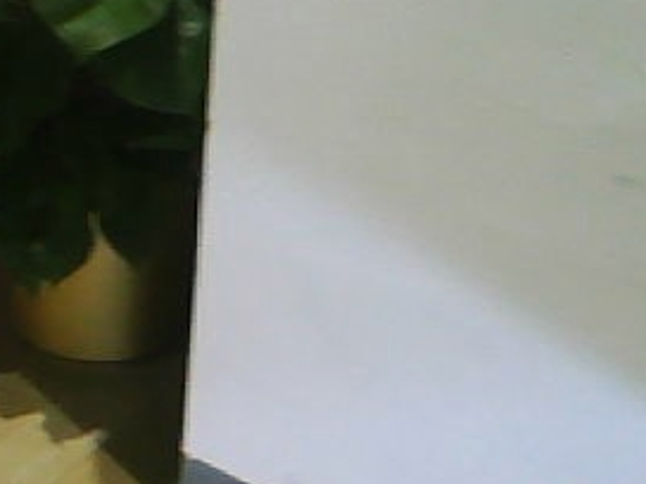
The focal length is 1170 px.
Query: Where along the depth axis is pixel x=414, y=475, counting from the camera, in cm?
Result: 133.5 cm
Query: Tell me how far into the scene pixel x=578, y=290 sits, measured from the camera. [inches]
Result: 46.0 in
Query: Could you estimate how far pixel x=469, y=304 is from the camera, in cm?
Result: 122.8 cm
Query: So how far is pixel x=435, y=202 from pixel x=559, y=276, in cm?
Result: 13.6 cm
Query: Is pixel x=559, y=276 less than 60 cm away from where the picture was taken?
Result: No
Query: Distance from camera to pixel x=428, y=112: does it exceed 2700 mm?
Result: No
